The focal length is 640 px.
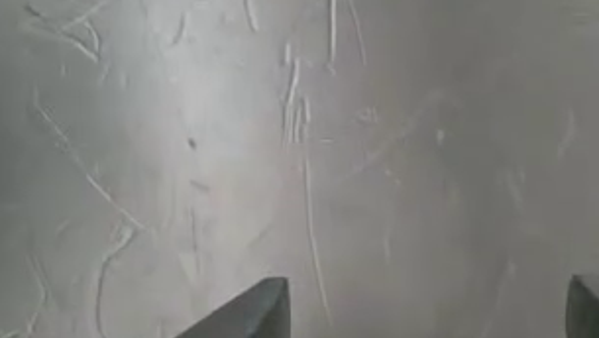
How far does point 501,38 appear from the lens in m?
0.193

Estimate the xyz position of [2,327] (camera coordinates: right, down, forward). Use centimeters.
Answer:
(-7.7, 4.2, 17.4)

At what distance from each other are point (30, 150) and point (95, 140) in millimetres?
18

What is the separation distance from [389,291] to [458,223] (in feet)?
0.091

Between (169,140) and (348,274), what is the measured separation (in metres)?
0.064

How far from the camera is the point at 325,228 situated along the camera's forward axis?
0.177 meters

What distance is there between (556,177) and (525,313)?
41mm

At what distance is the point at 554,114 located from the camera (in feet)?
0.601

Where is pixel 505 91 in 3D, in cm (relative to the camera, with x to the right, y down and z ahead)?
(6.2, -2.3, 18.7)

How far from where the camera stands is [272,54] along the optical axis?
0.644 feet

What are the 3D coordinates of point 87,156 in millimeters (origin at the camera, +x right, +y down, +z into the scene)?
(-59, -3, 189)

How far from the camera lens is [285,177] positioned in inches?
7.20

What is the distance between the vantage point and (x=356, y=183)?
0.181 m

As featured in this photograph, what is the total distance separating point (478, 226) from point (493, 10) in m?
0.070

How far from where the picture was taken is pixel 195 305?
17.3 cm

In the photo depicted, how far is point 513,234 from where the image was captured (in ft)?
0.566

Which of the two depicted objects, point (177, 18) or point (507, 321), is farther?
point (177, 18)

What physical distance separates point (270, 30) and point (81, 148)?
0.213 ft

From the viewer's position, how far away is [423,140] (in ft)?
0.603

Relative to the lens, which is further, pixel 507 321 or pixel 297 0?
pixel 297 0
